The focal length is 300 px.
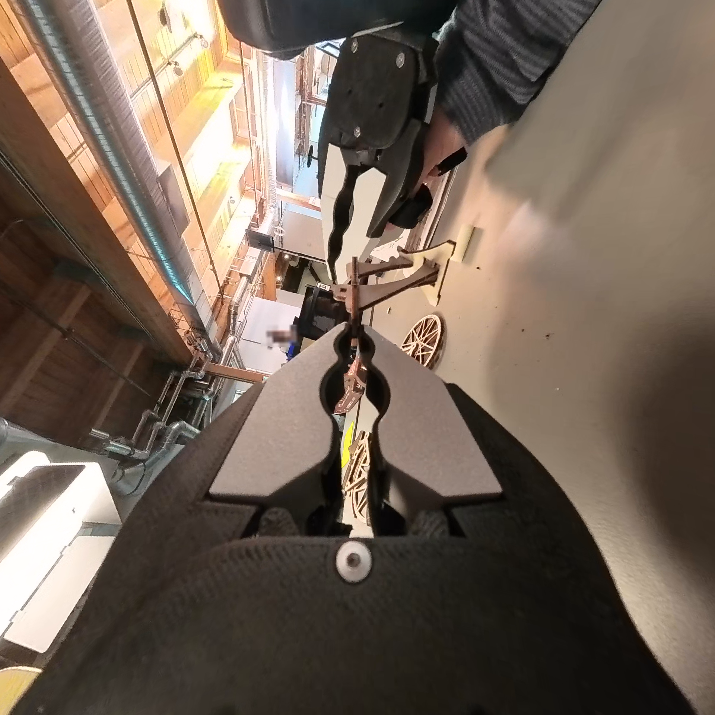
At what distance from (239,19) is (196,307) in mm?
4651

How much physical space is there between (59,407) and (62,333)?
123.0 cm

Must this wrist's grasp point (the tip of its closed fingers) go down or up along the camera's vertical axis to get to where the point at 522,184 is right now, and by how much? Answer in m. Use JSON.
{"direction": "up", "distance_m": 0.085}

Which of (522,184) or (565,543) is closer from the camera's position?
(565,543)

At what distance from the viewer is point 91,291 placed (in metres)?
3.32

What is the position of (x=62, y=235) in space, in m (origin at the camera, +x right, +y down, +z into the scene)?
(-2.567, -1.056, 2.605)

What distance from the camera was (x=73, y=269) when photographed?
2.94 meters

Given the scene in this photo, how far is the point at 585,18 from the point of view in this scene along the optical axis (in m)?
0.15

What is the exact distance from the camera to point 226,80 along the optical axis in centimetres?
458.4

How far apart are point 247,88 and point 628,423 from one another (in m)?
6.57

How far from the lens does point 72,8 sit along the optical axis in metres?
1.71

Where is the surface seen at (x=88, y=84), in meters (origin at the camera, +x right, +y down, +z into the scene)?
(-1.744, -1.768, 1.942)

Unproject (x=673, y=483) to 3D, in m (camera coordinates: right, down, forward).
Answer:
(0.078, 0.031, 0.074)

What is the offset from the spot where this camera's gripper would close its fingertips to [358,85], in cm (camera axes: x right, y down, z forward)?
(0.0, -15.0, 3.0)

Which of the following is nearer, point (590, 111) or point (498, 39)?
point (590, 111)

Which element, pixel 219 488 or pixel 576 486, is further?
pixel 576 486

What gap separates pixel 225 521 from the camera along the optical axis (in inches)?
2.33

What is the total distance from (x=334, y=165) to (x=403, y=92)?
2.69 inches

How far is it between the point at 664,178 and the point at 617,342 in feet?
0.17

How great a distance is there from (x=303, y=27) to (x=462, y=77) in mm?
106

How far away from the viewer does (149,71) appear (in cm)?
298.2

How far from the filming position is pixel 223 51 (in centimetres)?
461.7

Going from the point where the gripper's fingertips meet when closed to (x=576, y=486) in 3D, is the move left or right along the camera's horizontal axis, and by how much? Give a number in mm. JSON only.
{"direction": "right", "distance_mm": 72}

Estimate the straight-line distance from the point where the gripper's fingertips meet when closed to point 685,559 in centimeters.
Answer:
12.8

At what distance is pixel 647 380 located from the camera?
86 millimetres

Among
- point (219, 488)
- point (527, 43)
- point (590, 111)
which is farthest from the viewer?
point (527, 43)

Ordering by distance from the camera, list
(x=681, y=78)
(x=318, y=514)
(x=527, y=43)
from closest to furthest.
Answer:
(x=681, y=78) < (x=527, y=43) < (x=318, y=514)
